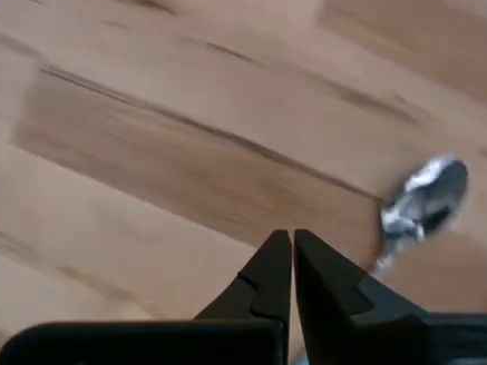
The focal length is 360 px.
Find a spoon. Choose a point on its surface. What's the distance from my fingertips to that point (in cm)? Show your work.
Where the fingertips would meet: pixel (294, 245), depth ~ 10.9 cm
Spoon: pixel (421, 206), depth ~ 16.0 cm
Ahead = object depth - fingertip depth = 16.0 - 10.9 = 5.1 cm
Right of the fingertips ~ 6.2 cm
Down from the fingertips ~ -0.8 cm
Total distance = sqrt(ahead**2 + right**2 + down**2) = sqrt(5.1**2 + 6.2**2 + (-0.8)**2) = 8.1 cm
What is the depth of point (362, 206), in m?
0.165
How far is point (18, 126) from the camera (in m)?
0.163
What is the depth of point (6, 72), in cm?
15.9
